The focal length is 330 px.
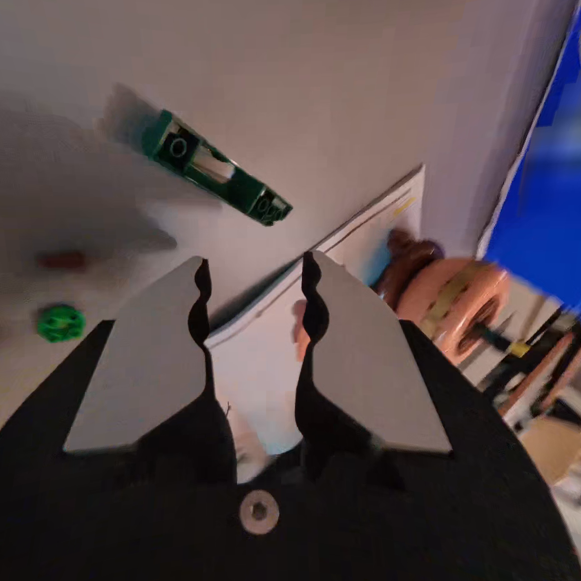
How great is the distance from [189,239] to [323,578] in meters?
0.128

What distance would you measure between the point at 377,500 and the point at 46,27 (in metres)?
0.138

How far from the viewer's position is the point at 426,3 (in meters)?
0.170

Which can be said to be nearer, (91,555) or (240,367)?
(91,555)

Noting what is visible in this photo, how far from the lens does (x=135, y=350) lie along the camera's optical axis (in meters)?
0.079

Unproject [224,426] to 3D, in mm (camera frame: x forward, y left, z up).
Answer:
(220, 46, -92)

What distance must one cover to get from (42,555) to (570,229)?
389 mm

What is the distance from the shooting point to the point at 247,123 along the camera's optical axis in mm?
137

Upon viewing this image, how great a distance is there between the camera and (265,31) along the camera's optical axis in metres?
0.125

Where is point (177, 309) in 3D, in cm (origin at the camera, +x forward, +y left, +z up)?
(9.3, 3.4, -0.5)

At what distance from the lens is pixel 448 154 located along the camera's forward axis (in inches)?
9.73

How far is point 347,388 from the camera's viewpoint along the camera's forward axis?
2.96 inches

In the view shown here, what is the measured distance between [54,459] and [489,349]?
71.1 cm

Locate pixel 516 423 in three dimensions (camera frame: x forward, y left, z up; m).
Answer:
(1.904, -1.194, -0.712)

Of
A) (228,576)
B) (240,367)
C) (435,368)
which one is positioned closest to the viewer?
(228,576)

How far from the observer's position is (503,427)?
0.231ft

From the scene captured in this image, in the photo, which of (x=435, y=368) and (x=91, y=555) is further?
(x=435, y=368)

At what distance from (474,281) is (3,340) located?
23.6 centimetres

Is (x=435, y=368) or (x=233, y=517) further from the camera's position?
(x=435, y=368)

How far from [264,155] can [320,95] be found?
0.039 m

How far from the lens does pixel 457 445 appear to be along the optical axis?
0.066 metres

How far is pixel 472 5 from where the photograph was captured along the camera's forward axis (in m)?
0.191

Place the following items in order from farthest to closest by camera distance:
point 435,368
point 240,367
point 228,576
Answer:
point 240,367
point 435,368
point 228,576
